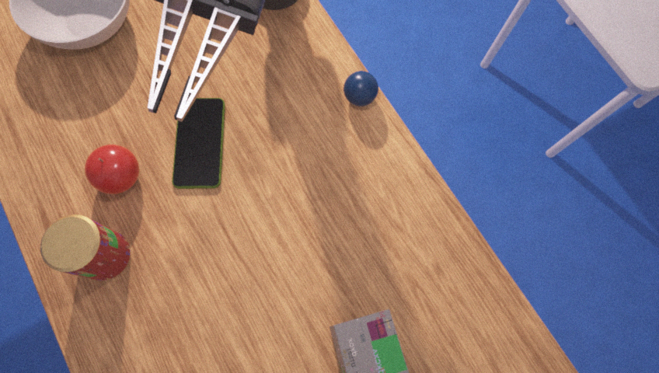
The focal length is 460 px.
Query: Checking: how far is the spot at (654, 176) from my camera right now? (Unit: centimeters) Just the number.
Result: 151.1
Query: Checking: how far is the spot at (205, 151) from my camera right now? (Unit: centimeters) Just the number.
Result: 73.4
Query: Checking: how far is the can @ (85, 248) from my camera right now? (Unit: centimeters) Just the number.
Result: 58.2
